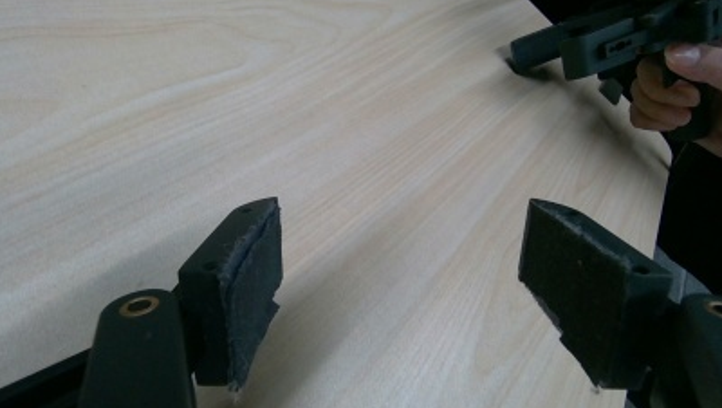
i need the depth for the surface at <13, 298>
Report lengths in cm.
10.0

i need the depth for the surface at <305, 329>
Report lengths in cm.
12.9

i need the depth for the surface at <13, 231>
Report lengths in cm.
10.7

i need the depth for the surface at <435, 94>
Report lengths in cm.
22.9

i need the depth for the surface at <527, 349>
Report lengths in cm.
16.7

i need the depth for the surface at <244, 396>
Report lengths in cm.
11.1

